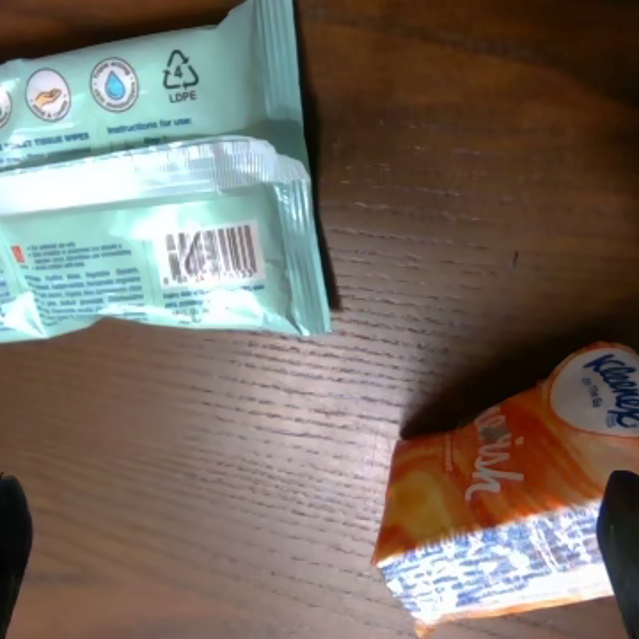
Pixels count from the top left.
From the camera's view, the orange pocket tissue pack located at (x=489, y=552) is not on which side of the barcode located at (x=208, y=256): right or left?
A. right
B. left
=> B. left
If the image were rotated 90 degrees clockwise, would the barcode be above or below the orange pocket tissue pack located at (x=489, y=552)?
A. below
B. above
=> B. above
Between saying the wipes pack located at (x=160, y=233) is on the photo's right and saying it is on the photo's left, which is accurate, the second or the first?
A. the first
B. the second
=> B. the second
